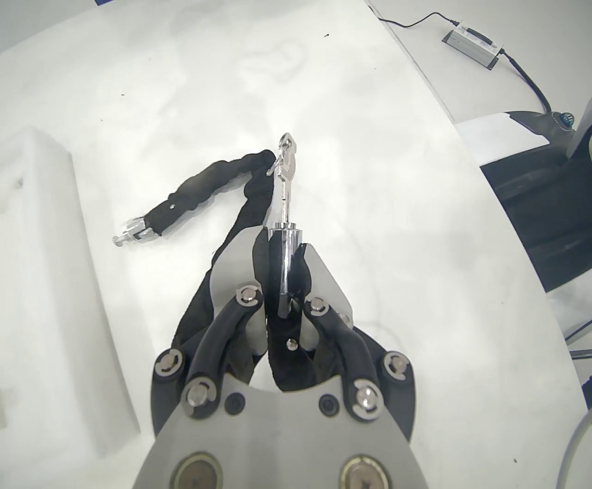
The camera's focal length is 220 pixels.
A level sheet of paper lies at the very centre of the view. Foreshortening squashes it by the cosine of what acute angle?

15 deg

